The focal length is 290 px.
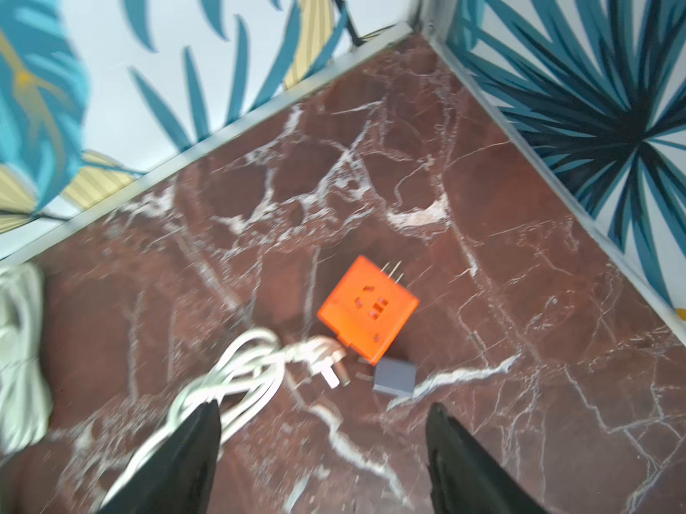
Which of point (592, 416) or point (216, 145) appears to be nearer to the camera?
point (592, 416)

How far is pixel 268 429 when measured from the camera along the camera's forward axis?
0.27 meters

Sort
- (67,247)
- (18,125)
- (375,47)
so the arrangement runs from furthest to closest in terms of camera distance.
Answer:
(375,47)
(67,247)
(18,125)

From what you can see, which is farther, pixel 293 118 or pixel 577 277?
pixel 293 118

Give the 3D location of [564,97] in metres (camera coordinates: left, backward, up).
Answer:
(-0.227, -0.319, 0.155)

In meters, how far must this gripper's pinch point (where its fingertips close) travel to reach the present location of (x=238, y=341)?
0.20

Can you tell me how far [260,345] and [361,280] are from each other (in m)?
0.12

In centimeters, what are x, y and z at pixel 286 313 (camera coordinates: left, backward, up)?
(5.9, -29.4, -5.4)

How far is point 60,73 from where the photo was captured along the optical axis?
0.23 meters

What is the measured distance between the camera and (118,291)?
0.30 m

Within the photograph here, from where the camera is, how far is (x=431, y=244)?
307 mm

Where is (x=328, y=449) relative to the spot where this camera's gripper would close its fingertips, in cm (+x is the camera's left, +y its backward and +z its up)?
(0.6, -17.1, -11.5)

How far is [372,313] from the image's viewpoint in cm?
23.4

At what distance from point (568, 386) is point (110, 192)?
534mm

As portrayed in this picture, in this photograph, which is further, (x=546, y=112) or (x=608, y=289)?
(x=546, y=112)

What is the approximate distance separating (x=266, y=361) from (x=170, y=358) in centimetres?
10.7

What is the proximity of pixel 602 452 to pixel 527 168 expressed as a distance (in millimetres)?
248

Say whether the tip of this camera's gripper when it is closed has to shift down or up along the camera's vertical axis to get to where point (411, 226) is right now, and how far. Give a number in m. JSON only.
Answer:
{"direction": "up", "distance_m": 0.080}

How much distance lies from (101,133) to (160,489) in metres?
0.36

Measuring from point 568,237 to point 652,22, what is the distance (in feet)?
0.53

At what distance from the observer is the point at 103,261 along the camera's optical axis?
310 millimetres

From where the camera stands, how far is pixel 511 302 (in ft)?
0.96

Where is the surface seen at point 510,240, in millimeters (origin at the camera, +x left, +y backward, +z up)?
(-167, -307, 16)

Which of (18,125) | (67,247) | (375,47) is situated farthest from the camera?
(375,47)

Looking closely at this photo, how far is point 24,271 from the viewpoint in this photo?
287mm

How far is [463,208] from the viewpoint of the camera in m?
0.32

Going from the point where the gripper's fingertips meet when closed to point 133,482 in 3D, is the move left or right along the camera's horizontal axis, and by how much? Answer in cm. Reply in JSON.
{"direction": "left", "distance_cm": 3.8}
